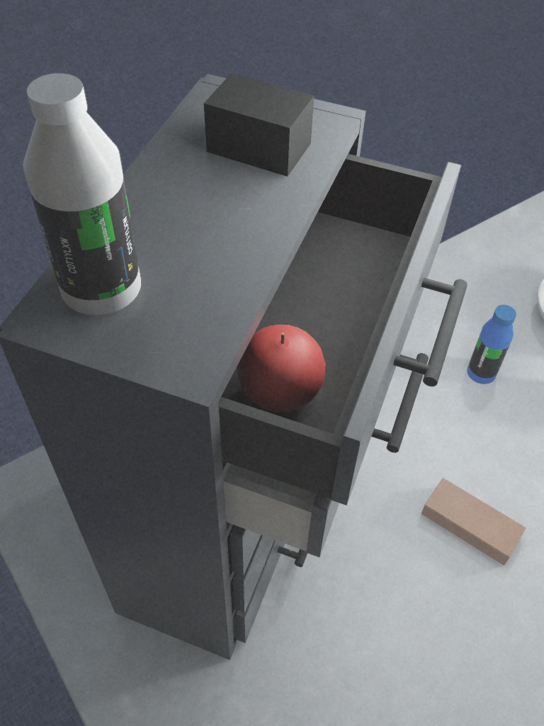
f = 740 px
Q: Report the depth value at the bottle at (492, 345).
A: Approx. 42.3 inches.
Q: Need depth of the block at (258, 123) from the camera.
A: Approx. 22.7 inches.
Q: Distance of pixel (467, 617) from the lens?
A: Approx. 36.3 inches.
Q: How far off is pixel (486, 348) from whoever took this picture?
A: Approx. 42.7 inches.
